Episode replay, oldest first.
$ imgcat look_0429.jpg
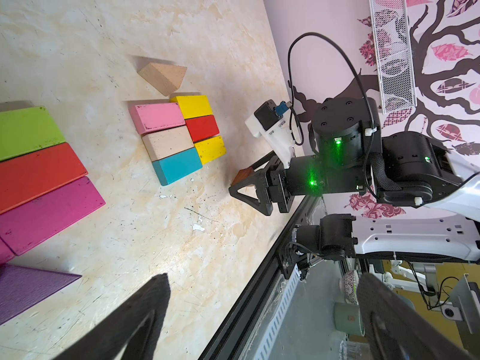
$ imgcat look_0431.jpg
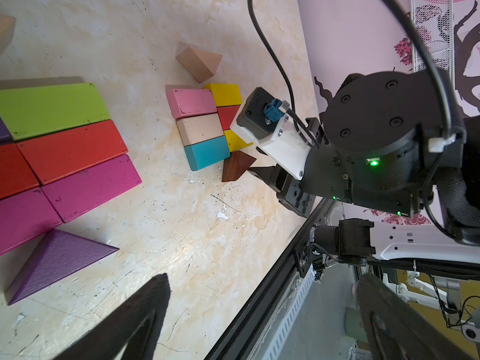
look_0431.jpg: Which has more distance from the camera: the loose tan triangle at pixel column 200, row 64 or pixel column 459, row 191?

loose tan triangle at pixel column 200, row 64

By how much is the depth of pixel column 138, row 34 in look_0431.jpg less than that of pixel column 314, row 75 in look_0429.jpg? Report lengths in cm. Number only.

44.1

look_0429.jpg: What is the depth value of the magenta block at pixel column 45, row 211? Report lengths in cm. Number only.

17.0

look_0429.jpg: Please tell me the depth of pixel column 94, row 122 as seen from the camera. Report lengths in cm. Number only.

21.6

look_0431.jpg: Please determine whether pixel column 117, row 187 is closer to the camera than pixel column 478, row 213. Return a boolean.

false

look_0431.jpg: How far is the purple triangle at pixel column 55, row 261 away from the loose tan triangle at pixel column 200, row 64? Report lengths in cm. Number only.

22.6

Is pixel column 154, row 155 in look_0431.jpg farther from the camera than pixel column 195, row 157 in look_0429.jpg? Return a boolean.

false

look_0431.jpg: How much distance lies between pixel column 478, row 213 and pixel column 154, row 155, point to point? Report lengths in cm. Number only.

27.9

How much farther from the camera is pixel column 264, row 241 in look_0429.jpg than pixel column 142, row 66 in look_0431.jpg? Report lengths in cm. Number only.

19.9

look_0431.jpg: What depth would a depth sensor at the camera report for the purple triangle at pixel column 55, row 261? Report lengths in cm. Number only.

14.5

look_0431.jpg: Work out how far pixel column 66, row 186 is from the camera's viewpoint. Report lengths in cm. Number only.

16.3

